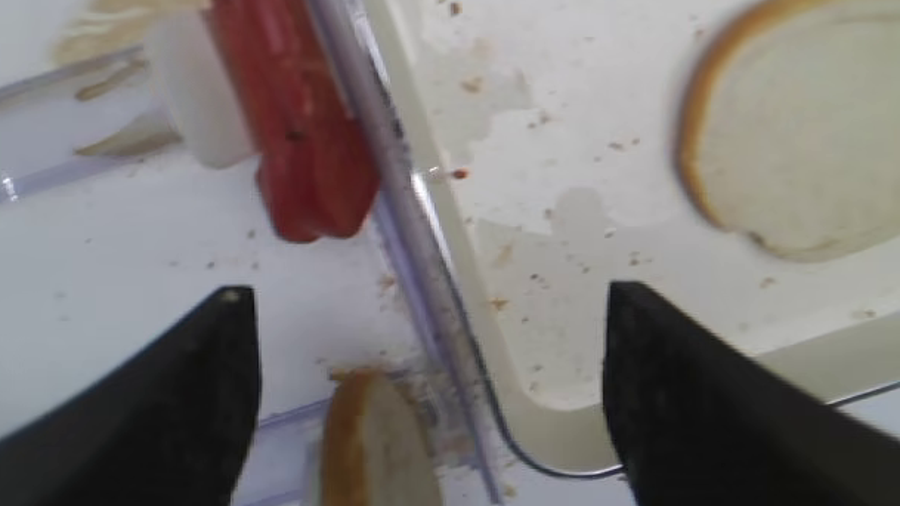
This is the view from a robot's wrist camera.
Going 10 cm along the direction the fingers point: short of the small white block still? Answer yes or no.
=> No
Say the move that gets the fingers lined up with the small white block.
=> 5.7 cm to the left / 1.7 cm up
